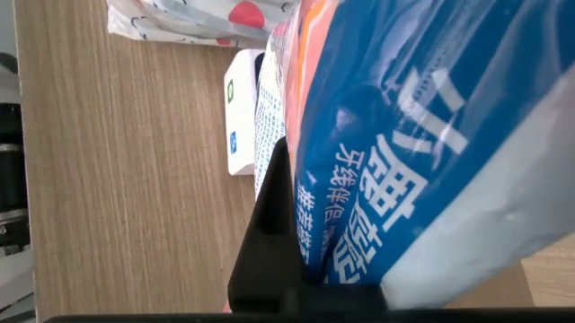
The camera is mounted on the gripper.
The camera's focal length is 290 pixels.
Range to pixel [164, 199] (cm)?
About 23.9 cm.
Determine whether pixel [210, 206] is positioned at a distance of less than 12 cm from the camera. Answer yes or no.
no
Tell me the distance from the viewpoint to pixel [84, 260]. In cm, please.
About 21.2 cm.
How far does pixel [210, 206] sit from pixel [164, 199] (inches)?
About 1.5 in.
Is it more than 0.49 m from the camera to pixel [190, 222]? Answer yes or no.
no
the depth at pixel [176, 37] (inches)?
Its depth is about 10.1 in.
